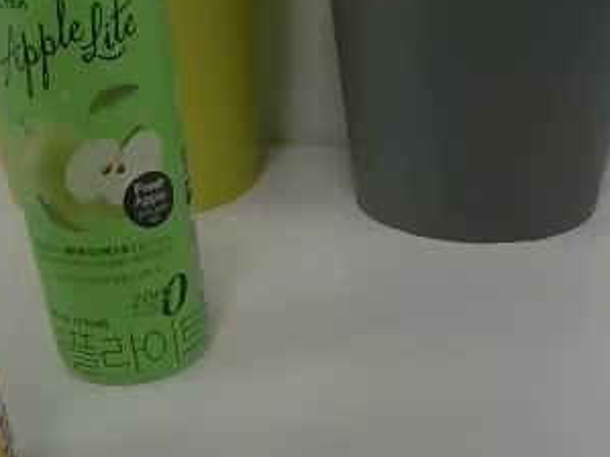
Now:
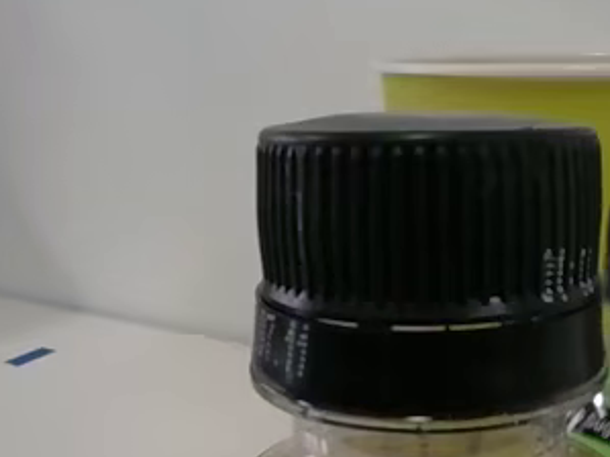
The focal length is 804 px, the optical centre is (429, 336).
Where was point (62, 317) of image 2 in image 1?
out of view
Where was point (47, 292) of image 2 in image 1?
out of view
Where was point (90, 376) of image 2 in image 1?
out of view
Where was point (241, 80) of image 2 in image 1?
out of view
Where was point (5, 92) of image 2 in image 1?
out of view
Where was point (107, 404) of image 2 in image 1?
out of view
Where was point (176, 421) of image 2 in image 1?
out of view
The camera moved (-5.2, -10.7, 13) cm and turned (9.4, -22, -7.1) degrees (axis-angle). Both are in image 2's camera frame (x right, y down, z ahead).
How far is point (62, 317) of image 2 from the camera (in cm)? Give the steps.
Match in image 1: out of view, so can't triangulate
Depth by eye ≈ 77.3 cm
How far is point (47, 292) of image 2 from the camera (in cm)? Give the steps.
Match in image 1: out of view, so can't triangulate
Depth by eye ≈ 76.9 cm
